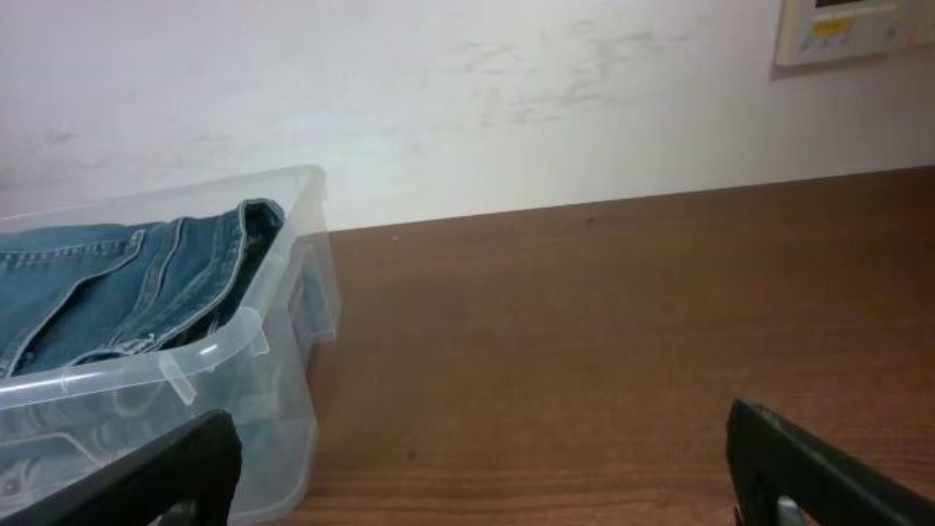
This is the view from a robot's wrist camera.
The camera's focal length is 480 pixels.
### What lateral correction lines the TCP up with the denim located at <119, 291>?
Left: 24.0 centimetres.

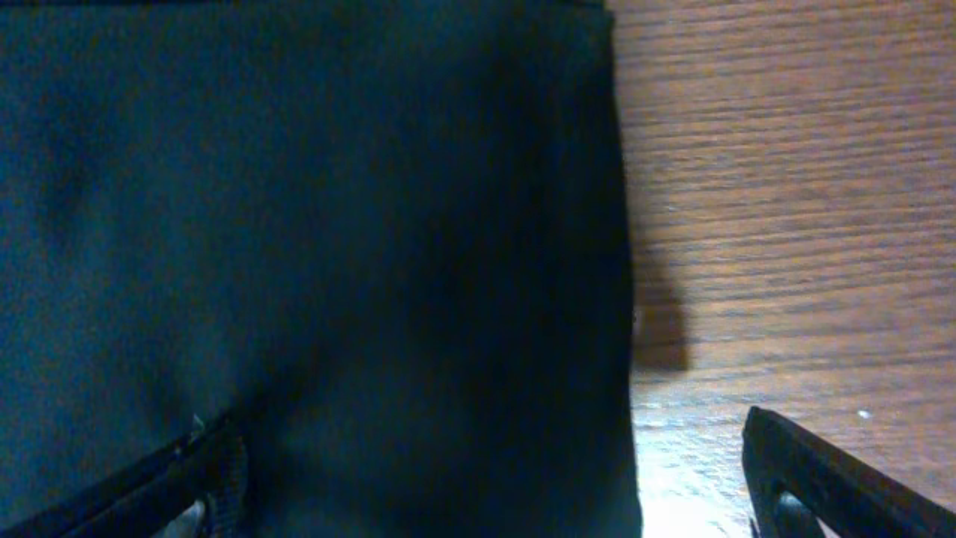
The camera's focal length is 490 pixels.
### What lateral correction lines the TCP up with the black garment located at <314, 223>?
Left: 3.6 centimetres.

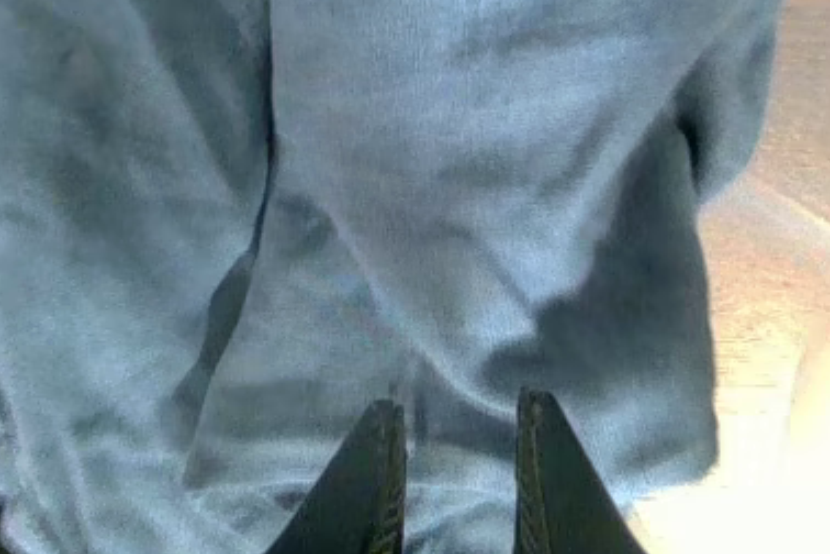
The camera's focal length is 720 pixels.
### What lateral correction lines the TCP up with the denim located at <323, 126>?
Left: 2.0 centimetres.

